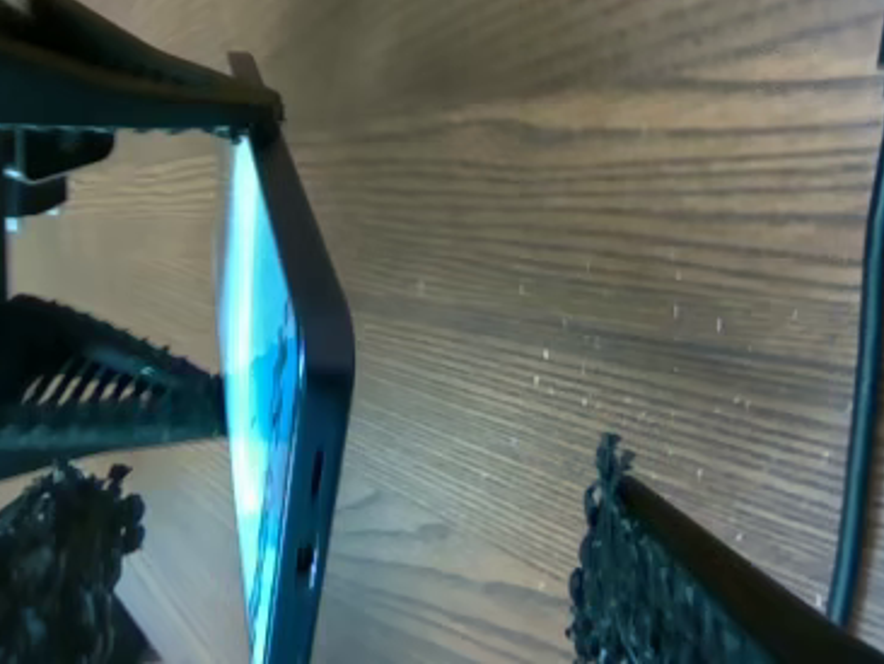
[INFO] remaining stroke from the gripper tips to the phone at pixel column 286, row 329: 3 centimeters.
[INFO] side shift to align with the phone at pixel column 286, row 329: Left: 1 centimeter.
